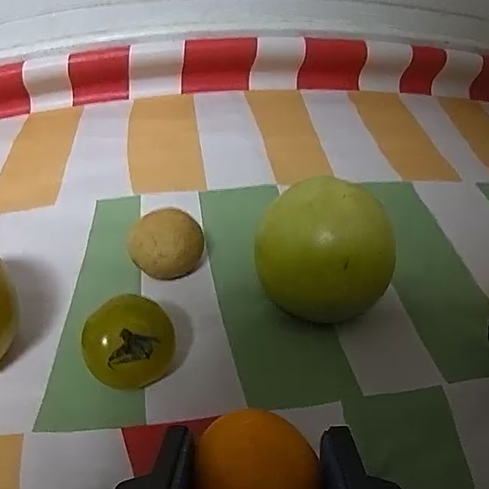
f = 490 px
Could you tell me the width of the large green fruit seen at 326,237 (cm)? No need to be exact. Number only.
5
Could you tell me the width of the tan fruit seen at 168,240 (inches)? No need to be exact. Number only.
1
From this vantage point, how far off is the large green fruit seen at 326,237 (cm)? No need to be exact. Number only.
15
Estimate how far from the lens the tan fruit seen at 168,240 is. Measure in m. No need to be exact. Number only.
0.17
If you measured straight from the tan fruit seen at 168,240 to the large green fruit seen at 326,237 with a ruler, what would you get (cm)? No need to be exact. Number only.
6
